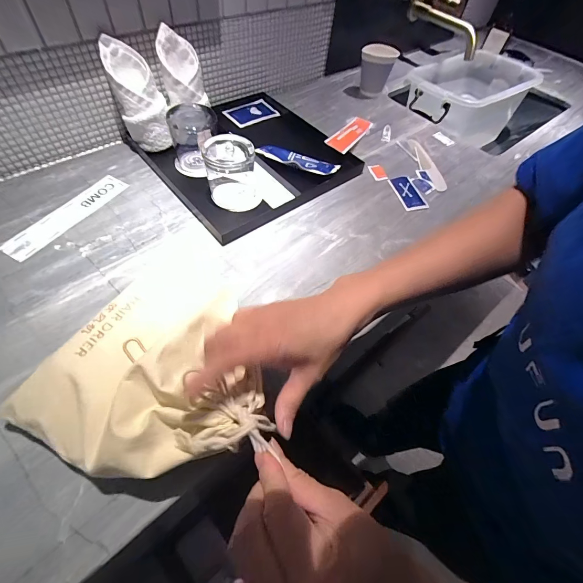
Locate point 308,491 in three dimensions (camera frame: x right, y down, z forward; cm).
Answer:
(1.1, 12.4, 18.8)

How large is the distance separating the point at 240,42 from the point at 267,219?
0.456 metres

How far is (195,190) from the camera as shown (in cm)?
52.4

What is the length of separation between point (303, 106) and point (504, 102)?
586 mm

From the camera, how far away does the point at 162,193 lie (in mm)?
531

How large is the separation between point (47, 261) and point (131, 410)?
0.308 metres

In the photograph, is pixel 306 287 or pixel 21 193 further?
pixel 21 193

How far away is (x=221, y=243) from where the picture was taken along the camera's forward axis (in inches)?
18.31

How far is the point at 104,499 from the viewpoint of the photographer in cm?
28.9

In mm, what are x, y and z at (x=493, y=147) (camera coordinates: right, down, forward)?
(657, -469, 1009)

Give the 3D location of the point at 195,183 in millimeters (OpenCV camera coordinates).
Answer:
(-166, -187, 544)

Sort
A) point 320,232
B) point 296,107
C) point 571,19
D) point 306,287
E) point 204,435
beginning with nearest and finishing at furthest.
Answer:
point 204,435
point 306,287
point 320,232
point 296,107
point 571,19

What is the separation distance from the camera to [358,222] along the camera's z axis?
523mm

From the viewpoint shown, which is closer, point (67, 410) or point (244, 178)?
point (67, 410)

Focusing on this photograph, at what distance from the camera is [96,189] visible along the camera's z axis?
0.521 metres

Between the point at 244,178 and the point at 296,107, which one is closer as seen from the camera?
the point at 244,178

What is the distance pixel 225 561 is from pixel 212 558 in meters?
0.032

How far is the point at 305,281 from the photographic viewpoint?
0.445m

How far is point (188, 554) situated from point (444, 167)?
1.035 meters

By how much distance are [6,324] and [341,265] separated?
1.454ft

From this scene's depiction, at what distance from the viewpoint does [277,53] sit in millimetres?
744

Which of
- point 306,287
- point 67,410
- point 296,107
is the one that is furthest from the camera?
point 296,107

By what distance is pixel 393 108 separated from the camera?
31.57 inches
